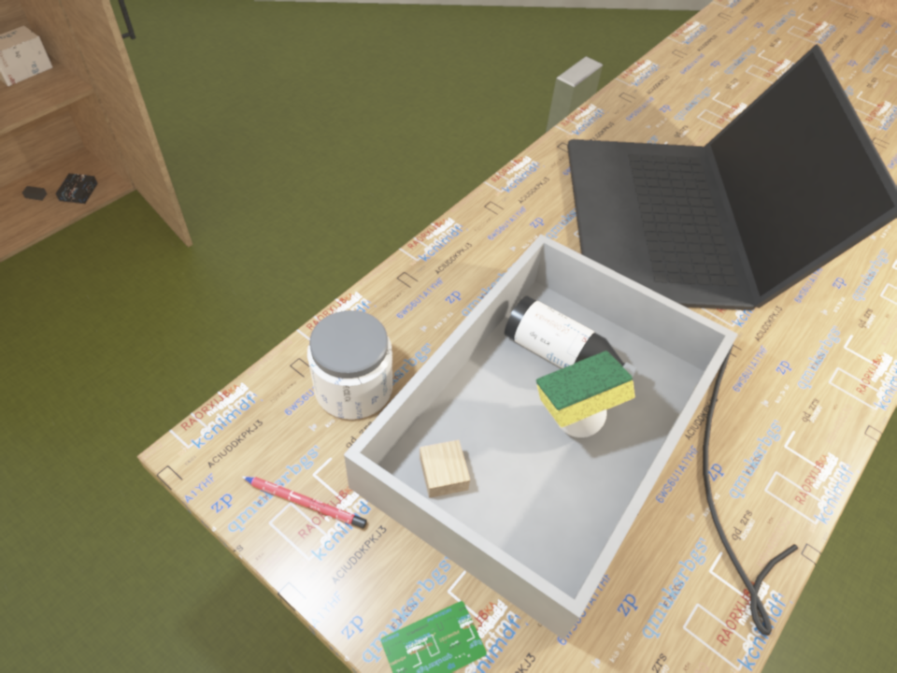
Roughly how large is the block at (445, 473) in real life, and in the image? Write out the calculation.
Physical size: about 5.4 cm
Endpoints: (439, 443), (450, 494)
Size in pixels = sqrt((450 - 439)^2 + (494 - 443)^2) = 52 px
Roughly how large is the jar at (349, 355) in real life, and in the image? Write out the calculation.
Physical size: about 11.9 cm
Endpoints: (349, 310), (349, 418)
Size in pixels = 418 - 310 = 108 px
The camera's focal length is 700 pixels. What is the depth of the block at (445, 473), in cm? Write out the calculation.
Depth = focal length * physical size / size in pixels = 700 * 5.4 / 52 = 72.7 cm
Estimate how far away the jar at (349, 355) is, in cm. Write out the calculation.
Depth = focal length * physical size / size in pixels = 700 * 11.9 / 108 = 77.1 cm
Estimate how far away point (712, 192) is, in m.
1.033
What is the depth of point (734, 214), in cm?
98.9
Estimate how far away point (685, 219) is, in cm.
99.3
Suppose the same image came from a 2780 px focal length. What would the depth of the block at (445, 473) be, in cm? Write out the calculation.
Depth = focal length * physical size / size in pixels = 2780 * 5.4 / 52 = 288.7 cm
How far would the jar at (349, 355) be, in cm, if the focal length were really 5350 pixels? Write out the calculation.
Depth = focal length * physical size / size in pixels = 5350 * 11.9 / 108 = 589.5 cm
